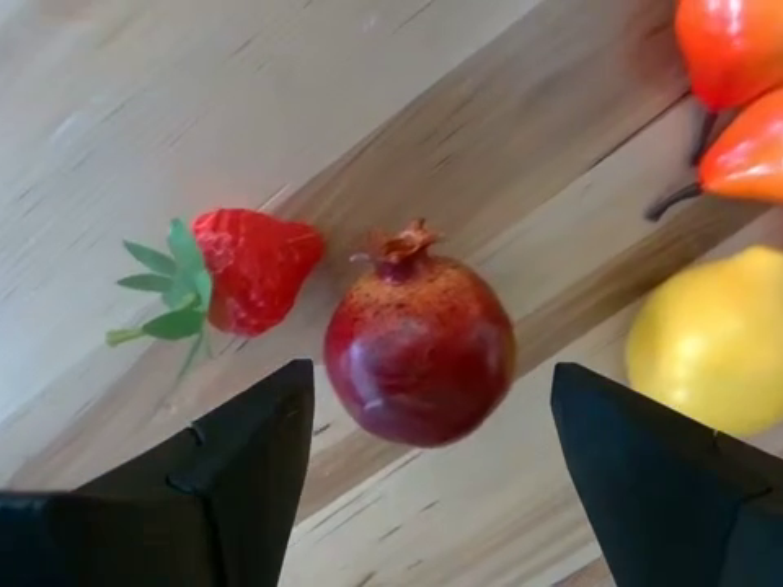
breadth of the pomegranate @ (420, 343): 4.4 centimeters
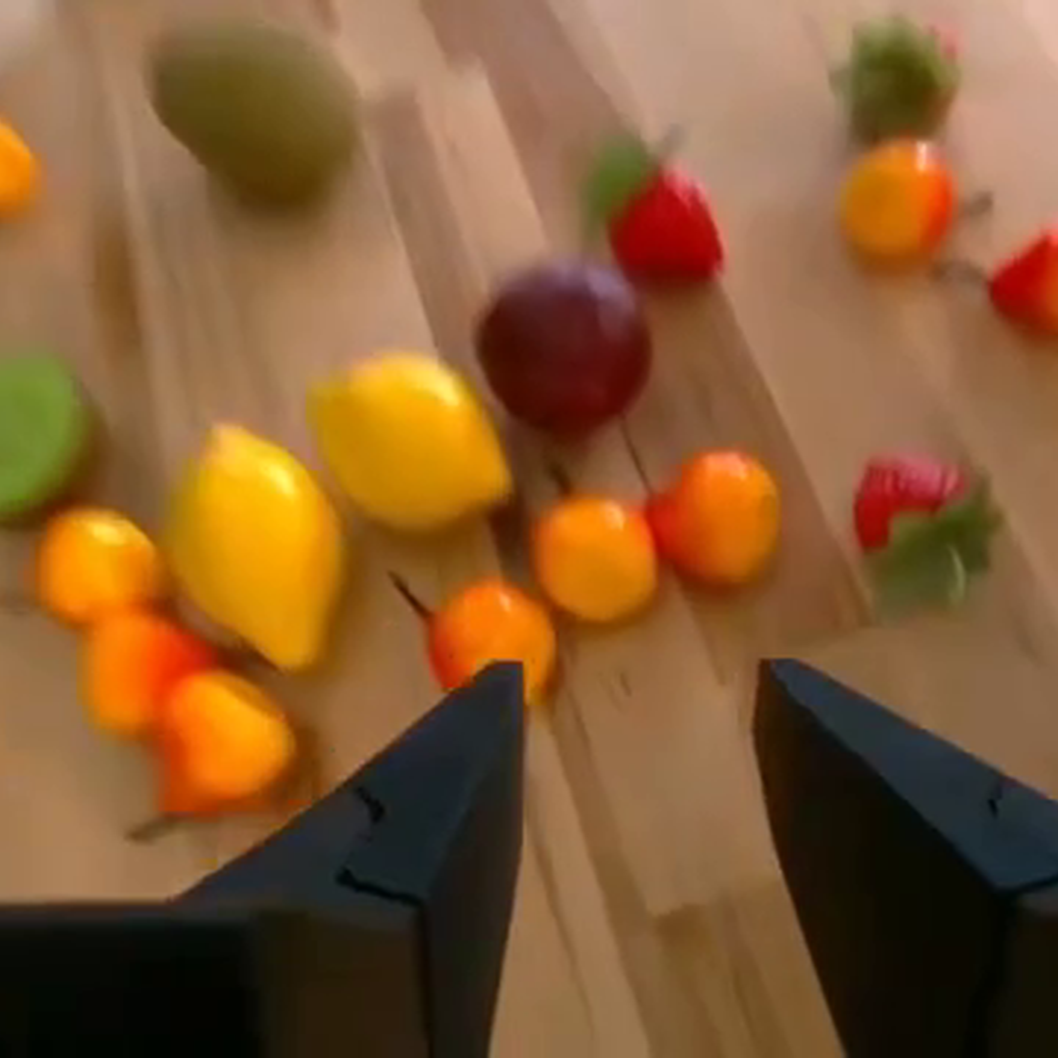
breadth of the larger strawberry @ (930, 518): 3.2 centimeters
